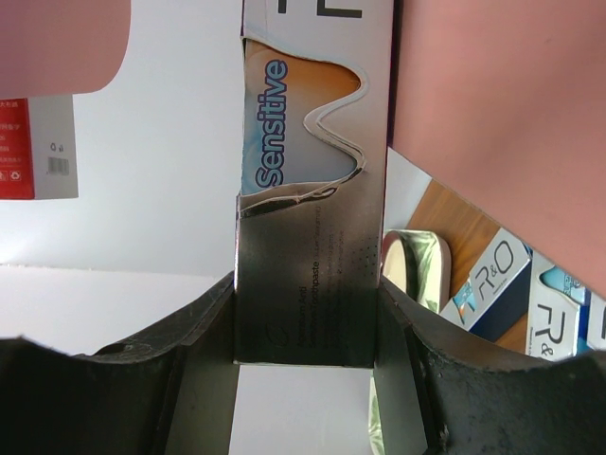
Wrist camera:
Compute the depth of the spot at pixel [65, 30] in camera coordinates. Round it. Around 7 in
Compute the depth of the spot at pixel [262, 313] in camera coordinates. Round it. Around 5 in
Compute the depth of the spot at pixel [307, 281] in camera coordinates. Round it. Around 5 in
Compute the depth of the spot at pixel [284, 53] in camera coordinates. Round it. Around 5 in
Compute the depth of the spot at pixel [470, 245] in camera coordinates. Round it. Around 18 in
Compute the depth of the spot at pixel [122, 35] in camera coordinates. Round it. Around 10 in
what depth is the spot at pixel [369, 19] at
Round it. Around 4 in
